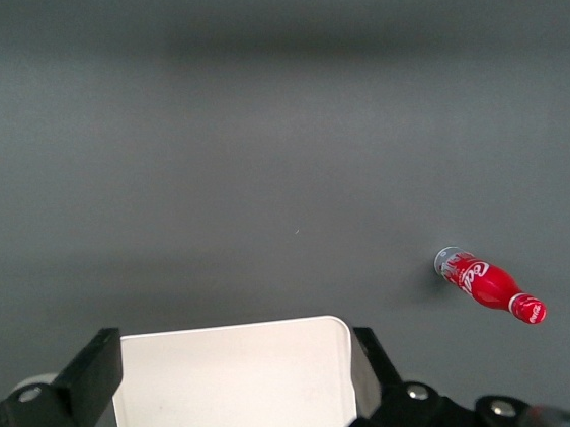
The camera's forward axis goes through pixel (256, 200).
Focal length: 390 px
What is the camera-relative position of the bottle, in centimeters, with the axes x right, y down, z forward?
=> 28.1, 10.3, 46.4
